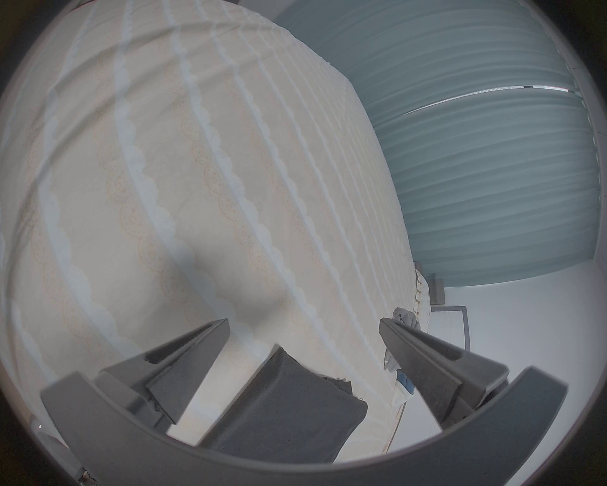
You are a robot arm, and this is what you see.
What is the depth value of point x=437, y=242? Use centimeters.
Roughly 124.7 cm.

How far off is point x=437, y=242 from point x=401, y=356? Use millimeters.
Somewhere around 1684 mm.

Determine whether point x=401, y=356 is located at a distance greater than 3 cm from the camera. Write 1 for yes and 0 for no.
1

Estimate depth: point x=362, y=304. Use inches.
Approximately 12.7 in.

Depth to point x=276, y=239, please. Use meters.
Around 0.181 m.

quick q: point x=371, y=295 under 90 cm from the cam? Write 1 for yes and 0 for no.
1

